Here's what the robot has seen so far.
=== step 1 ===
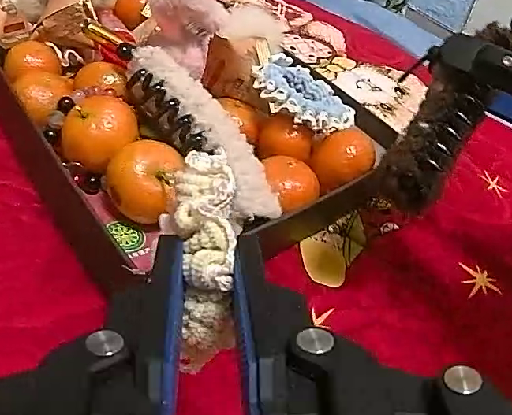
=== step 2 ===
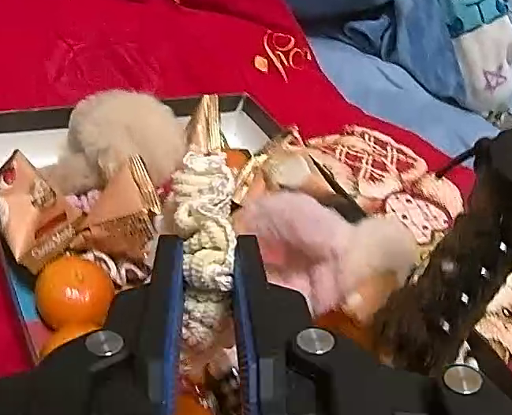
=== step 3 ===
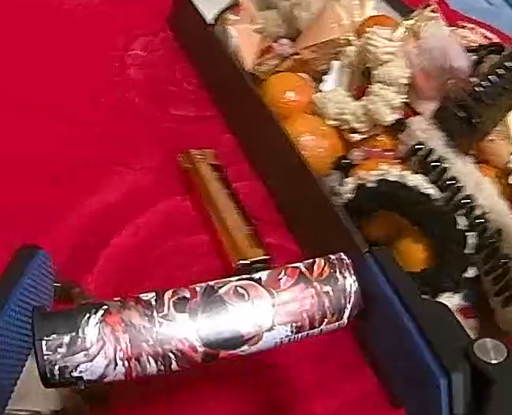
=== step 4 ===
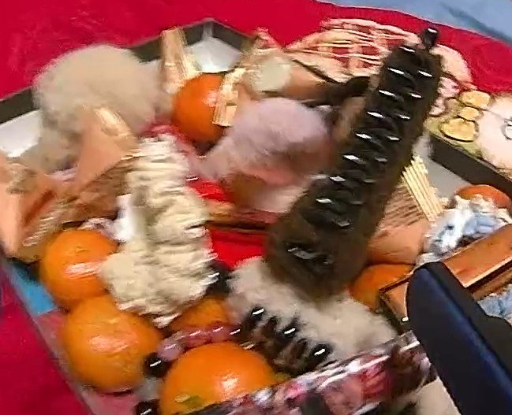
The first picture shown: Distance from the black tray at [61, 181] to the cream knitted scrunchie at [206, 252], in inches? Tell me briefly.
4.6 inches

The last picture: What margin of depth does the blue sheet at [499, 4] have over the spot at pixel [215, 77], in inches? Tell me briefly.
10.2 inches, approximately.

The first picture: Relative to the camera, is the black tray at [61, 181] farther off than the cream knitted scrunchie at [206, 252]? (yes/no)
Yes

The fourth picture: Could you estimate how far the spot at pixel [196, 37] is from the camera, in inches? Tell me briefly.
13.3 inches.

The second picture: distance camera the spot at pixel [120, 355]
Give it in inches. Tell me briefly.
Depth: 3.0 inches.

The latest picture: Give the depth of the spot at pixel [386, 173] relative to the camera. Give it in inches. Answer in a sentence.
It's roughly 6.7 inches from the lens.

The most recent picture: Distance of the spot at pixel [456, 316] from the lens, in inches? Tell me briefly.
Approximately 3.6 inches.

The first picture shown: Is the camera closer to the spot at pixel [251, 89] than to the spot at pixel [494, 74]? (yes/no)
No

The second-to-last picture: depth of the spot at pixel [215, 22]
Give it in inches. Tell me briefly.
Close to 11.4 inches.

